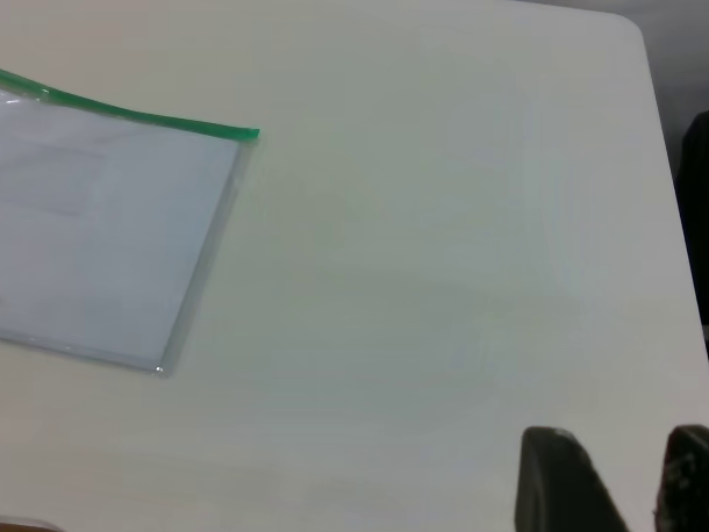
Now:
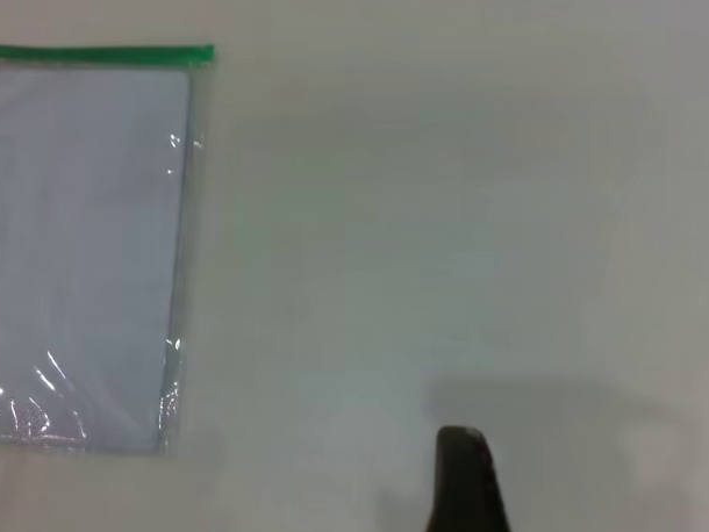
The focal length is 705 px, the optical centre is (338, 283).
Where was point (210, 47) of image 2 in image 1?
[257, 130]
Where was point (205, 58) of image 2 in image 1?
[251, 137]
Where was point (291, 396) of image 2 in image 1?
[267, 352]
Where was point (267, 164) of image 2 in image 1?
[281, 205]
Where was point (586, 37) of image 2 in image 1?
[505, 174]
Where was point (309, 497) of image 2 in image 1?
[268, 424]
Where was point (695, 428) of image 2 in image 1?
[561, 422]
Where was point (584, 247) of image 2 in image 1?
[492, 293]
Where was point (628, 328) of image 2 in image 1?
[518, 348]
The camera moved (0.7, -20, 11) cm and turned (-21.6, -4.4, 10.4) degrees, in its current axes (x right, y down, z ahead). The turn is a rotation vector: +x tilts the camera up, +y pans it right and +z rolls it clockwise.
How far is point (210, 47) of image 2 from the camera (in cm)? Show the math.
Same point in image 1: (257, 130)
Lens distortion: small
With the camera's turn undone = (257, 130) rotated by (21.6, 4.4, -10.4) degrees = (245, -169)
Disparity in y = -169 - 47 = -216 px
Pixels from centre = -169 - 283 = -452 px
Depth = (focal length × move down - pixels from centre × move ahead) / disparity = (705 × (-20) - (-452) × 11) / (-216) = (-14100 - (-4972)) / (-216) = -9128 / (-216) = 42.3 cm
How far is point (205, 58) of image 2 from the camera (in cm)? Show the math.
Same point in image 1: (251, 137)
Lens distortion: small
With the camera's turn undone = (251, 137) rotated by (21.6, 4.4, -10.4) degrees = (241, -158)
Disparity in y = -158 - 58 = -216 px
Pixels from centre = -158 - 283 = -441 px
Depth = (focal length × move down - pixels from centre × move ahead) / disparity = (705 × (-20) - (-441) × 11) / (-216) = (-14100 - (-4851)) / (-216) = -9249 / (-216) = 42.8 cm
